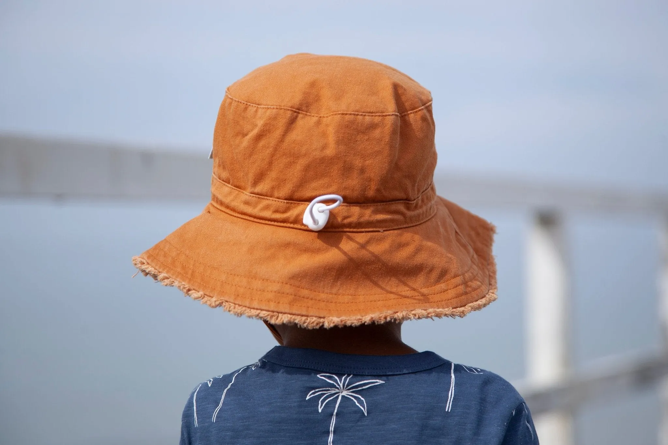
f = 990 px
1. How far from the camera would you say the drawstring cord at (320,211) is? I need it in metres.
approximately 0.748 m
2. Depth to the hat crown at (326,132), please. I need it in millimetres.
approximately 760 mm
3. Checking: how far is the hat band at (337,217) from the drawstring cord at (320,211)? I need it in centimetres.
approximately 2.2 cm
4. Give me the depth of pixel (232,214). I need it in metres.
approximately 0.797 m
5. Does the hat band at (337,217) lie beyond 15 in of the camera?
yep
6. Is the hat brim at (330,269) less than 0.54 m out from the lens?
nope
